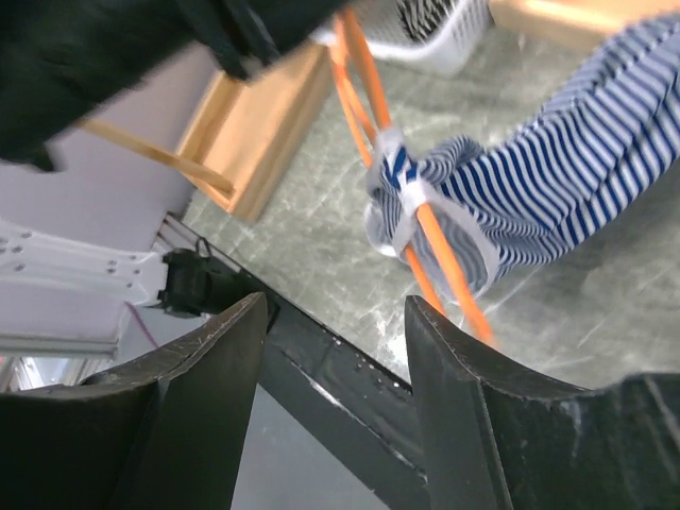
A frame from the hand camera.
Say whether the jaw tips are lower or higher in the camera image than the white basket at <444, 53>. Lower
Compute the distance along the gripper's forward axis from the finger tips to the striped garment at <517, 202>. 17.4 cm
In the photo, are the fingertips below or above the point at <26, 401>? Above
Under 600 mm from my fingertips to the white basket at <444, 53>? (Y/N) Y
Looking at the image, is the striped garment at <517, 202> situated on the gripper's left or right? Right
